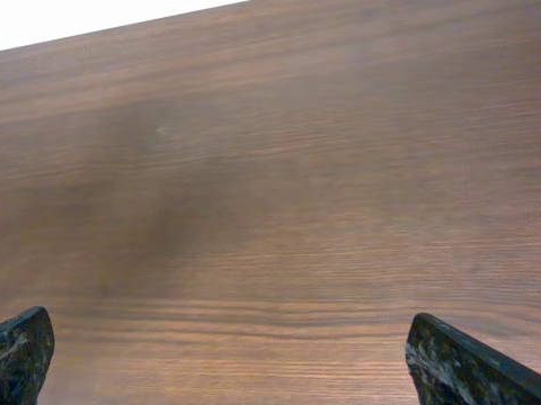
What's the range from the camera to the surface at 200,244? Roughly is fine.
About 0.34 m
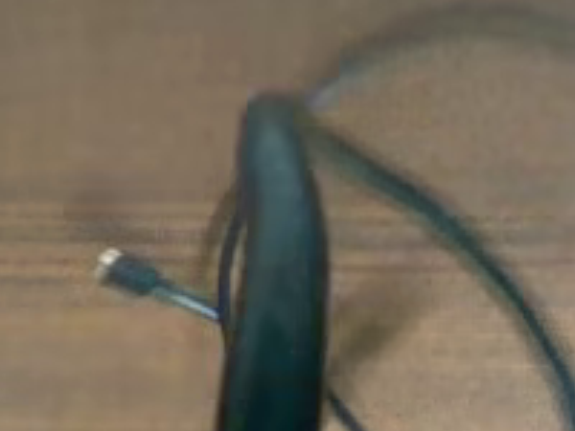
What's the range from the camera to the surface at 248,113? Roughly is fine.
About 0.41 m
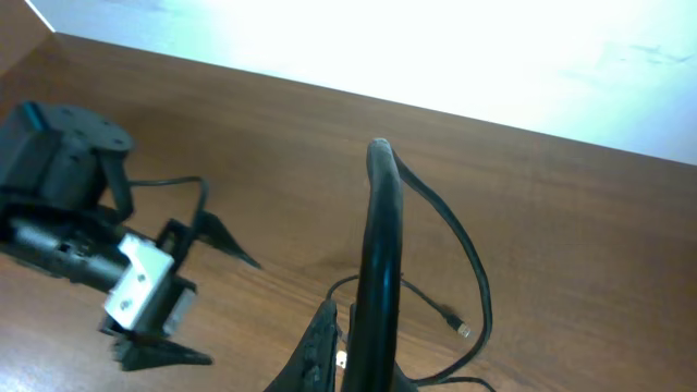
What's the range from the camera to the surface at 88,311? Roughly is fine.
About 0.53 m
